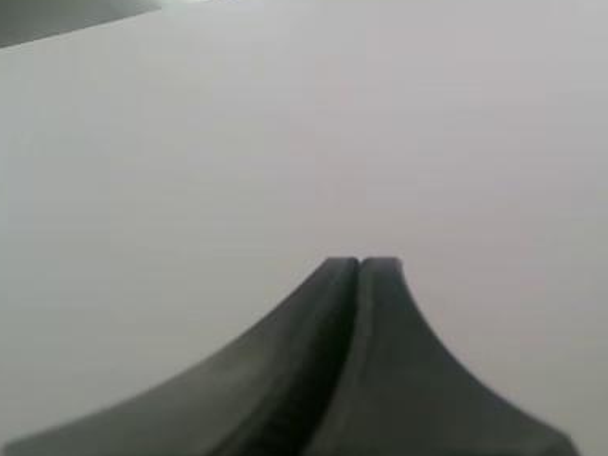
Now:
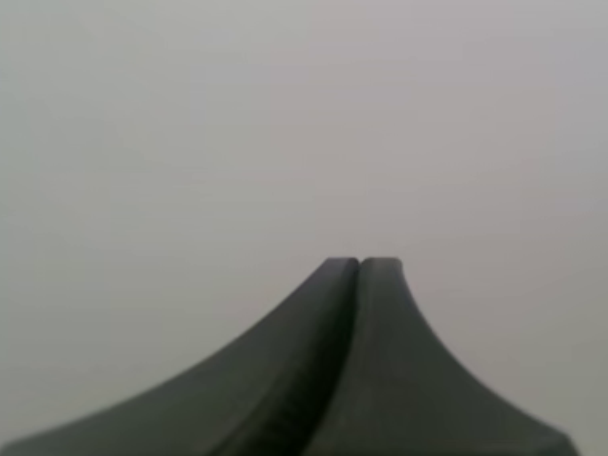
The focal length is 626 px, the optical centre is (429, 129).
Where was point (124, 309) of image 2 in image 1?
[219, 303]
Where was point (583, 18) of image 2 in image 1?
[553, 93]
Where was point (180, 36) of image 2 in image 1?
[270, 110]
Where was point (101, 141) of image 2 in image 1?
[211, 182]
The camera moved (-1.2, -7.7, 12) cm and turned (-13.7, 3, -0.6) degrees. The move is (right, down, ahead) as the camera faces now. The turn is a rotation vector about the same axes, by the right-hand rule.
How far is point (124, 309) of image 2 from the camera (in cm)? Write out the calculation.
Same point in image 1: (219, 303)
Lens distortion: small
With the camera's turn undone = (219, 303) rotated by (13.7, -3, 0.6) degrees = (189, 148)
Disparity in y = 148 − 309 = -161 px
Pixels from centre = 148 − 129 = 19 px
Depth = (focal length × move down − pixels from centre × move ahead) / disparity = (626 × (-7.7) − 19 × 12) / (-161) = (-4820.2 − 228) / (-161) = -5048.2 / (-161) = 31.4 cm
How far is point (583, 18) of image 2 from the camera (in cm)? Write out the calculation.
Same point in image 1: (553, 93)
Lens distortion: small
With the camera's turn undone = (553, 93) rotated by (13.7, -3, 0.6) degrees = (525, -60)
Disparity in y = -60 − 18 = -78 px
Pixels from centre = -60 − 129 = -189 px
Depth = (focal length × move down − pixels from centre × move ahead) / disparity = (626 × (-7.7) − (-189) × 12) / (-78) = (-4820.2 − (-2268)) / (-78) = -2552.2 / (-78) = 32.7 cm
